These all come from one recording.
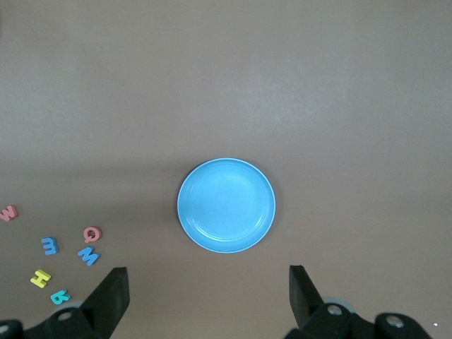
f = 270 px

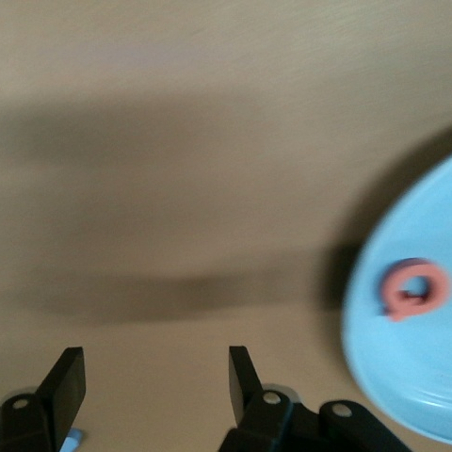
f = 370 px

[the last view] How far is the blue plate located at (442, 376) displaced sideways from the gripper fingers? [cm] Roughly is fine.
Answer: 17 right
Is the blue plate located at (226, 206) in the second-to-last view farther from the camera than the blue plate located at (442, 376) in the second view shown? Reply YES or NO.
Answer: YES
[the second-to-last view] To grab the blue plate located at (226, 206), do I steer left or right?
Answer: right
